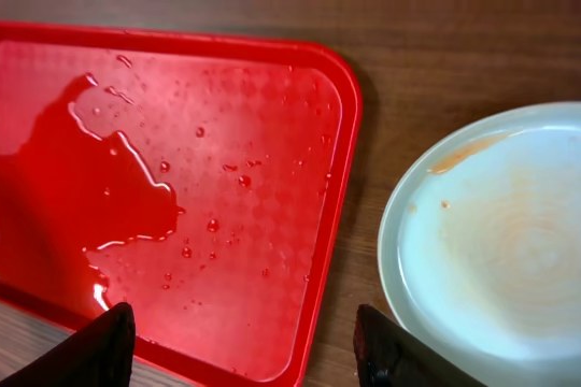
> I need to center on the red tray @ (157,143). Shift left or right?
left
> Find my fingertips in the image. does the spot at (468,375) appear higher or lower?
lower
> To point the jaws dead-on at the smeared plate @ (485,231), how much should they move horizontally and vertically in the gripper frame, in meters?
right by 0.163 m; down by 0.051 m
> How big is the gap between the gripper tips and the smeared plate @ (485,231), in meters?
about 0.217 m
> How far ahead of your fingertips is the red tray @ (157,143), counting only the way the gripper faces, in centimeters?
about 23.1 cm
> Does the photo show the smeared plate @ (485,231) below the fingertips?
no
